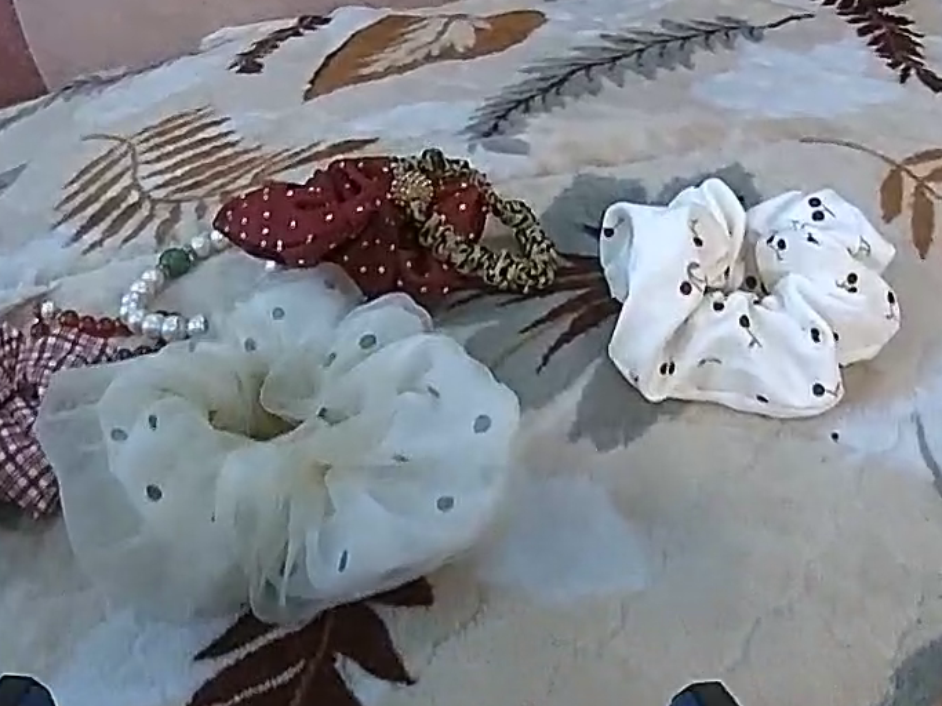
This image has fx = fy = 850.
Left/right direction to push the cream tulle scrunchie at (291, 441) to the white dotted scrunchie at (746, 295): right.
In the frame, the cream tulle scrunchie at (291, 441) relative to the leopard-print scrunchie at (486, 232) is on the left.
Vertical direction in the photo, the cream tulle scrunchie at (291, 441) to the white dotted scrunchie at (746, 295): up.
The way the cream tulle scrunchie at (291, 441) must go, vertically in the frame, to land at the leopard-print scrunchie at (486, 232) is up.
